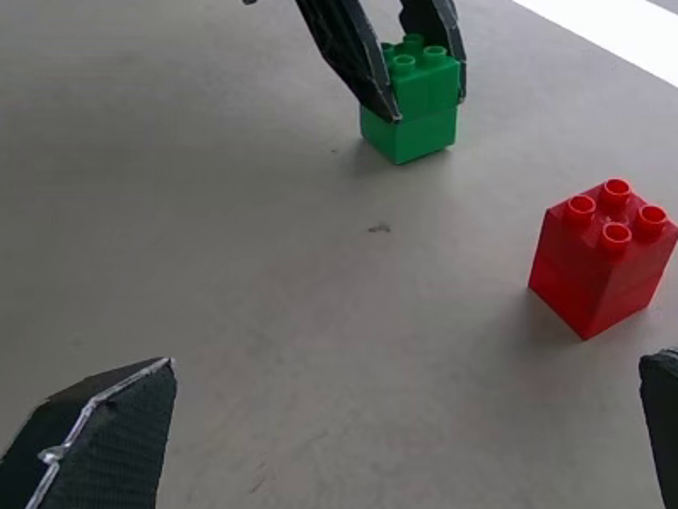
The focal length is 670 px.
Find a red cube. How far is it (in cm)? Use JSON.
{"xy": [607, 243], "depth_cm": 20.4}
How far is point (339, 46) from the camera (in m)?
0.270
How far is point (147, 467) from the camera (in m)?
0.088
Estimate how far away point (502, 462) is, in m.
0.200
